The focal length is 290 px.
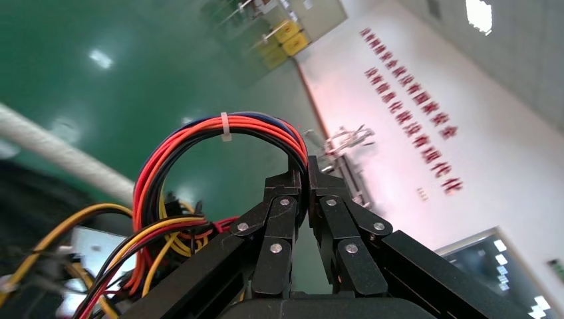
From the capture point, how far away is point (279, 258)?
3.43 inches

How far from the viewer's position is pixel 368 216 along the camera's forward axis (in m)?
0.108

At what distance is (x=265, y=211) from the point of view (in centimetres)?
11.5

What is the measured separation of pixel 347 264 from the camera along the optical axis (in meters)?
0.083

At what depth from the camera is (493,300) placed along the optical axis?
70mm

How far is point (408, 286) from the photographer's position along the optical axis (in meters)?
0.087

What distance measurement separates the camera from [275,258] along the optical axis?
87 millimetres

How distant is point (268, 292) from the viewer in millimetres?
74
